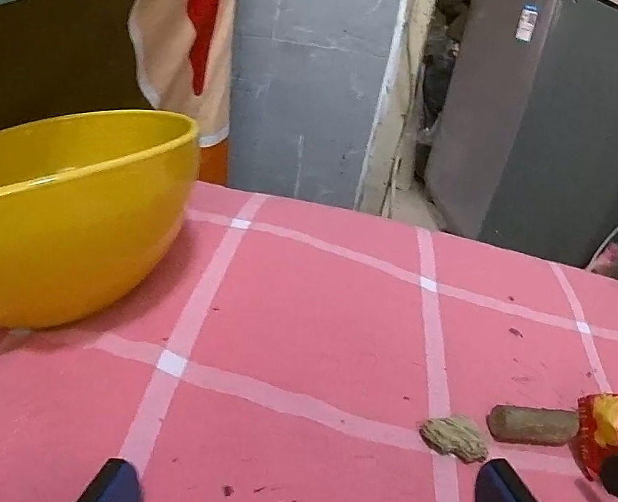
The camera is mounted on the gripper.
the surface at [505, 119] range from camera (m): 1.01
distance from camera to the surface at [361, 31] (m): 0.55
distance camera to the surface at [172, 124] (m): 0.20
proximity winner the surface at [382, 456] vs the surface at [219, 349]: surface at [382, 456]
